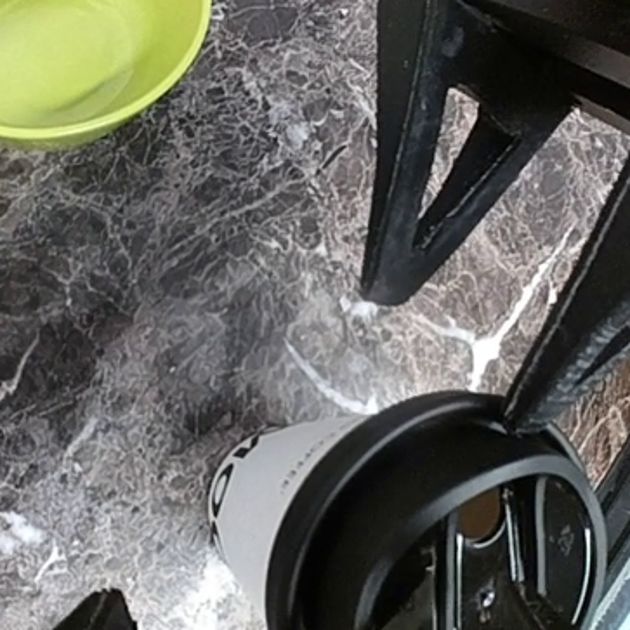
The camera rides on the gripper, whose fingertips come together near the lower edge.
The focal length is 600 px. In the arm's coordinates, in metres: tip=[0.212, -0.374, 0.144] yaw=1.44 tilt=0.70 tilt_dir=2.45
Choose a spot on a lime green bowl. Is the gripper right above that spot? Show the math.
Lime green bowl: at (47, 9)
Spot straight below the gripper: (283, 600)
Gap right in the image ≈ -0.059 m
Gap up in the image ≈ 0.190 m
Image right, in the arm's axes = (cos(yaw), sin(yaw)) = (cos(1.44), sin(1.44)) = (0.130, 0.991)
Image up, in the arm's axes = (-sin(yaw), cos(yaw)) = (-0.991, 0.130)
Move = gap right × image right + gap up × image up = -0.059 × (0.130, 0.991) + 0.190 × (-0.991, 0.130) = (-0.196, -0.034) m
Target = tip + move = (0.212, -0.374) + (-0.196, -0.034) = (0.016, -0.408) m
Length of the move = √((-0.196)² + (-0.034)²) = 0.199 m
Lined up (within 0.02 m)? 0.199 ≥ 0.02, so no
